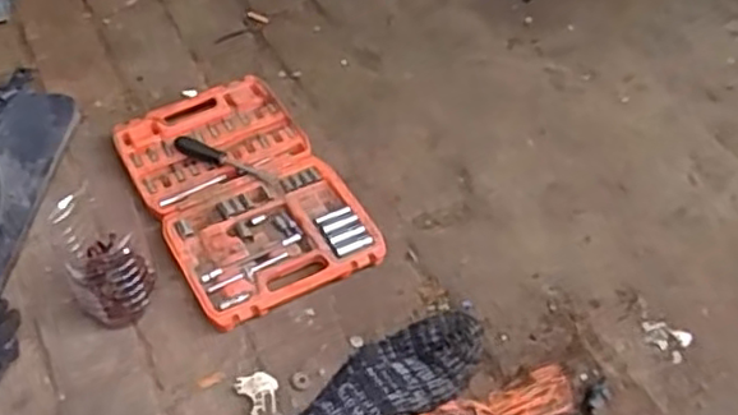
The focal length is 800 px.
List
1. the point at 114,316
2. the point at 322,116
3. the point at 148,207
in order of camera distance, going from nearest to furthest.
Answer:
1. the point at 114,316
2. the point at 148,207
3. the point at 322,116

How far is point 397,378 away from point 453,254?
0.816 metres

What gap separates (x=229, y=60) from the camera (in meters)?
1.272

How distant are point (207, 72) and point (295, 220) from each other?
351mm

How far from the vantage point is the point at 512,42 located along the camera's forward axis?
131.2 cm

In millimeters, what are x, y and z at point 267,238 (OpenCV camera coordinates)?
(-133, 40, 1030)

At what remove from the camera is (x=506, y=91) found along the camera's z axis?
1247 millimetres

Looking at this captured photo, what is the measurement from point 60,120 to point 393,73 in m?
0.515

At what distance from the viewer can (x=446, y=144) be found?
1172 millimetres

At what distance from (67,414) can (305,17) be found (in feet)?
2.495

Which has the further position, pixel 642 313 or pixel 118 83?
pixel 118 83

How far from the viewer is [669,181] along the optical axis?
113.4cm

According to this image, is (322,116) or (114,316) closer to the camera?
(114,316)

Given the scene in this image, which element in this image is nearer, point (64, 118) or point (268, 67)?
point (64, 118)

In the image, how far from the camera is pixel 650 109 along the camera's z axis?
1221mm

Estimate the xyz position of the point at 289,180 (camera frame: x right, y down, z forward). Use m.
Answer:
(-0.111, -0.037, 1.088)

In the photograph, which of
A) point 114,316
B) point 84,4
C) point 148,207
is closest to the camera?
point 114,316

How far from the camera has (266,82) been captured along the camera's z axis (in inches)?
47.40

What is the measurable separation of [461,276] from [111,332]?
0.445m

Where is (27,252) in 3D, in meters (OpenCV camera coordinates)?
(-0.461, 0.061, 1.026)

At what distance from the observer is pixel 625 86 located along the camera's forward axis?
125.2cm

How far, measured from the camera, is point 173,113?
116.2 cm

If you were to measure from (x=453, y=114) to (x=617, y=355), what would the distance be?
1.395 feet
